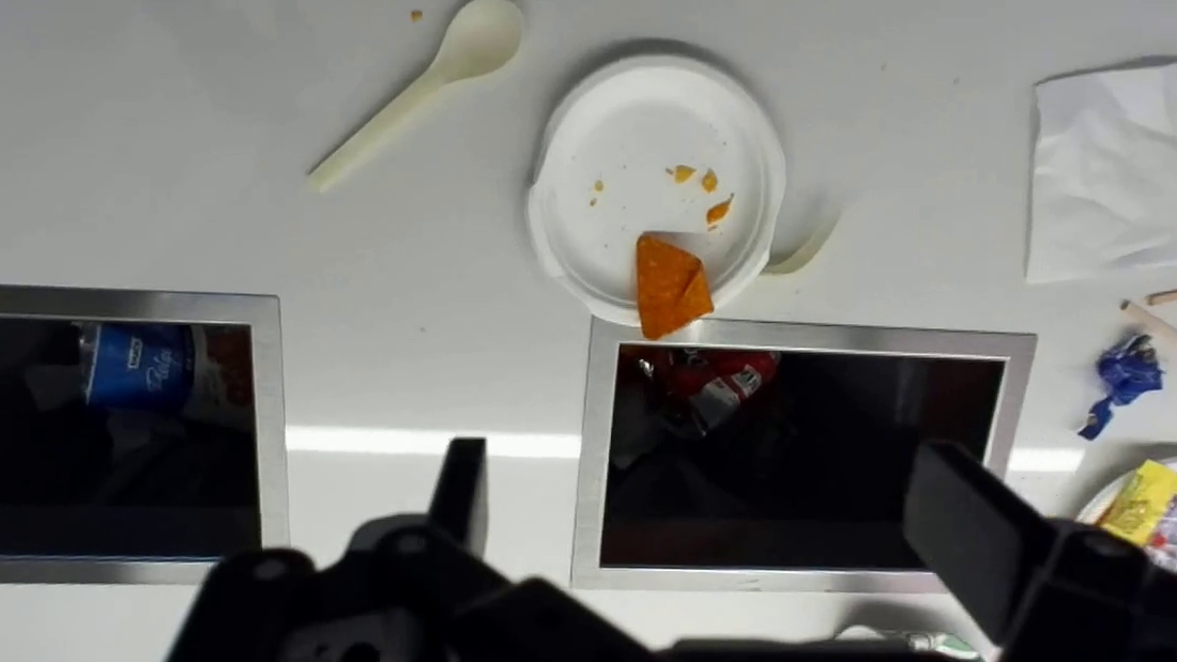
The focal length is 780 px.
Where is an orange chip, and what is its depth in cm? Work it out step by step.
Location: (671, 288)
Edges: (659, 235), (680, 329)
Apparent span = √((680 − 659)² + (329 − 235)²) = 96 px
Real span ≈ 5.6 cm
Depth = focal length × real span / apparent span = 780 × 5.6 / 96 = 45.5 cm
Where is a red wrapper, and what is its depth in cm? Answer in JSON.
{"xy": [724, 386], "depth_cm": 73.6}
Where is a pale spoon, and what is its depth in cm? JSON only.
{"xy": [392, 111], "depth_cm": 42.7}
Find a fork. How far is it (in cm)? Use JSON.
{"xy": [806, 250], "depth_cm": 46.7}
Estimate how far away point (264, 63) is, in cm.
41.8
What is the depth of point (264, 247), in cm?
44.4
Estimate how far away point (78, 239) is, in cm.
43.4
